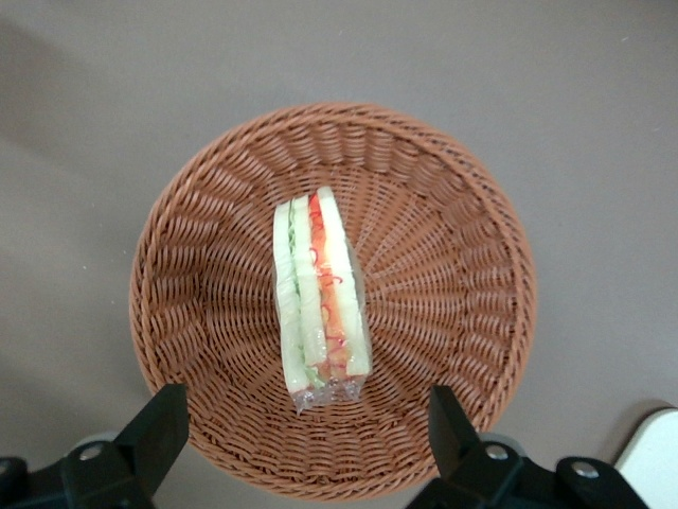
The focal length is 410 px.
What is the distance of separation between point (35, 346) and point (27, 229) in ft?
0.324

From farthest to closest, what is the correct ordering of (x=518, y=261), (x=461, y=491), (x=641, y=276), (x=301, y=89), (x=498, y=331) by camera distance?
(x=641, y=276)
(x=301, y=89)
(x=498, y=331)
(x=518, y=261)
(x=461, y=491)

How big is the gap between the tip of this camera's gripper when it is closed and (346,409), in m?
0.194

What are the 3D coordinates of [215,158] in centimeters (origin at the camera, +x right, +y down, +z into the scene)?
(-8.6, -6.9, 28.0)

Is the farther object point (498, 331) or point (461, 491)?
point (498, 331)

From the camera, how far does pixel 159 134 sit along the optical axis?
0.333 meters

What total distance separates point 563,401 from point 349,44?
358mm

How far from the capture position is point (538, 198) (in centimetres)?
34.7

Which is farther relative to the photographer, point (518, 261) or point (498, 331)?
point (498, 331)

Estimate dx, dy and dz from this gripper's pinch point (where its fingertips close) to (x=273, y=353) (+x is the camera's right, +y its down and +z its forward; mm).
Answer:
(-44, 25, 175)

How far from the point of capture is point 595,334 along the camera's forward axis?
1.181 feet

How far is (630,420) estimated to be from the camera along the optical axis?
1.209ft

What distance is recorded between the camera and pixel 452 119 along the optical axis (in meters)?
0.338

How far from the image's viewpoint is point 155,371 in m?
0.294

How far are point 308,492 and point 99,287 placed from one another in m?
0.238

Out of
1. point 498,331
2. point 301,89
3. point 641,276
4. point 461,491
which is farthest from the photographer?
point 641,276

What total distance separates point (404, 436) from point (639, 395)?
221mm

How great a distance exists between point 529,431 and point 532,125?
26.7 centimetres

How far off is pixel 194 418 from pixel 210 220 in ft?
0.492

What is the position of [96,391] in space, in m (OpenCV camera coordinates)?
(-0.211, 0.114, 0.352)

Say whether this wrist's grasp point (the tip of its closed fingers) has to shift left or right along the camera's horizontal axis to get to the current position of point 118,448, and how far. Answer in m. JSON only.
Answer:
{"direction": "left", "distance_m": 0.049}

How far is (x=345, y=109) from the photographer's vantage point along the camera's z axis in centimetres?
28.0

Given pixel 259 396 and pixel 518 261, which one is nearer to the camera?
pixel 518 261

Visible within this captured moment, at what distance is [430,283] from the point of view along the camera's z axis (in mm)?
333

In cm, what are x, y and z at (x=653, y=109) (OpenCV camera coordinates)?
(26.0, -12.5, 34.2)

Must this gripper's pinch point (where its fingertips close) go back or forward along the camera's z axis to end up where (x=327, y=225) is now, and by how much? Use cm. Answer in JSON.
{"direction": "forward", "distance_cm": 11.3}

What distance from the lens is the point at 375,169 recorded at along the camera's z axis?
1.068 feet
